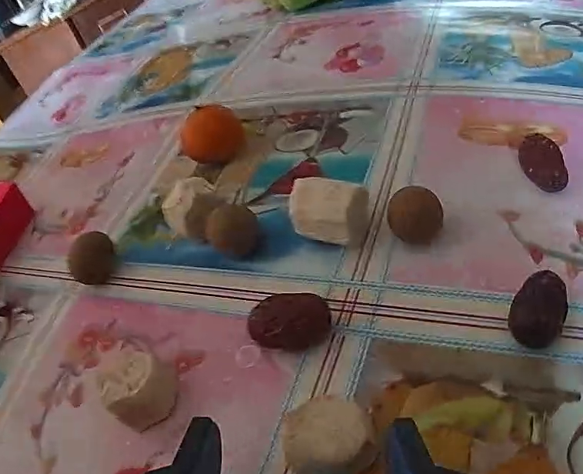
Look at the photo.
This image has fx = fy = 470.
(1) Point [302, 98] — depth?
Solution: Close to 28.2 centimeters.
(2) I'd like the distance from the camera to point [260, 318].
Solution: The camera is 15.8 centimeters from point [260, 318].
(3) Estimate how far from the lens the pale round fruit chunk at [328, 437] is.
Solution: 12.0 centimeters, roughly.
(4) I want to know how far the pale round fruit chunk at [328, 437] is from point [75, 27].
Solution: Estimated: 159.0 centimeters.
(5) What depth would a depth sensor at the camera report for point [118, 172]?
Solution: Somewhere near 29.1 centimeters.
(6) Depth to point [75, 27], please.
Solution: The camera is 132.7 centimeters from point [75, 27].
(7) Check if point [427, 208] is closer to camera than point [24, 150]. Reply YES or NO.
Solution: YES
